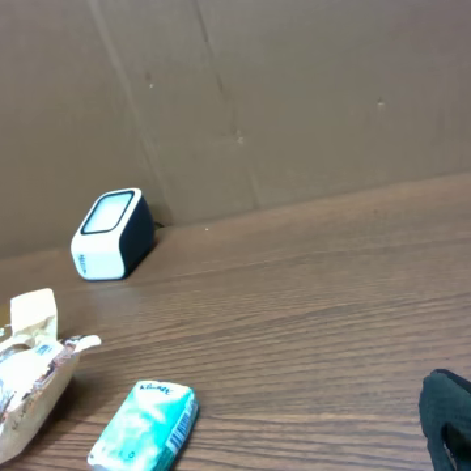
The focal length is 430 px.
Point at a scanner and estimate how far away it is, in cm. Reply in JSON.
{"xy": [110, 236], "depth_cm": 57.6}
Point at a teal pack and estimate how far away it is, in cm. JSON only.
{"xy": [147, 424], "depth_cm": 30.1}
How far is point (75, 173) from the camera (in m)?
0.73
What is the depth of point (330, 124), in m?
0.57
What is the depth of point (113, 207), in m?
0.62
